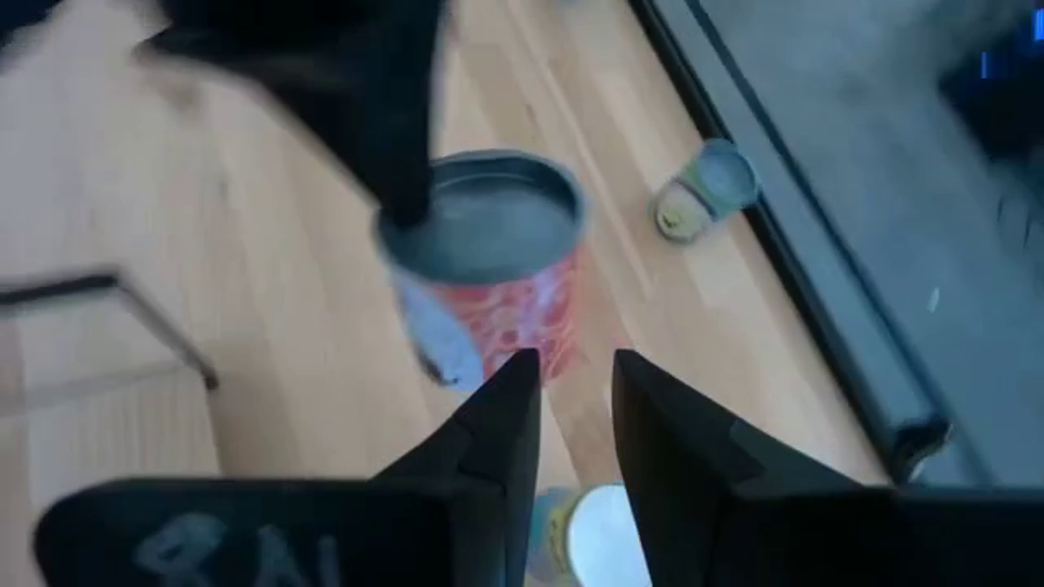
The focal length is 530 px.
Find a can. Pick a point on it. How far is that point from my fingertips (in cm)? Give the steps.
Where the fingertips would meet: pixel (573, 379), depth ≈ 10.9 cm
Can: pixel (483, 263), depth ≈ 16.4 cm
Forward = object depth - fingertip depth = 16.4 - 10.9 = 5.5 cm
Right of the fingertips ≈ -2.3 cm
Down from the fingertips ≈ -2.7 cm
Distance = √(forward² + right² + down²) = √(5.5² + (-2.3)² + (-2.7)²) = 6.5 cm
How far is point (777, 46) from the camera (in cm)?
212.5
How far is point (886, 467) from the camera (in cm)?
49.0
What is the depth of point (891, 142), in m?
2.104
